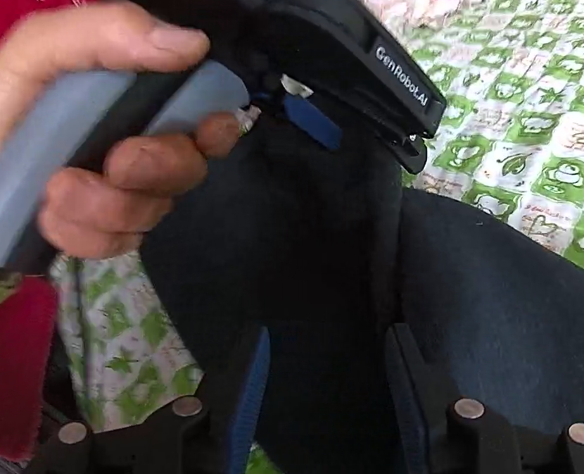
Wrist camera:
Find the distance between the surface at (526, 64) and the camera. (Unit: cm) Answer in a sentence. From where the picture was taken, the surface at (526, 64) is about 29.0 cm away.
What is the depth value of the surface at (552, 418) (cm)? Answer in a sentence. The z-distance from the camera to the surface at (552, 418) is 10.4 cm.
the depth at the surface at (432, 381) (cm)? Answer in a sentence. The surface at (432, 381) has a depth from the camera of 8.6 cm.
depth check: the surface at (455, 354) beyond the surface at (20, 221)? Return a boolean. True
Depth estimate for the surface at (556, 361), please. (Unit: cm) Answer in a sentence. The surface at (556, 361) appears at a camera distance of 11.5 cm.
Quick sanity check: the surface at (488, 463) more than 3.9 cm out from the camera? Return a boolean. True
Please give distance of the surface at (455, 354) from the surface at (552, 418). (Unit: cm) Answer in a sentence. The direct distance between the surface at (455, 354) and the surface at (552, 418) works out to 4.6 cm.
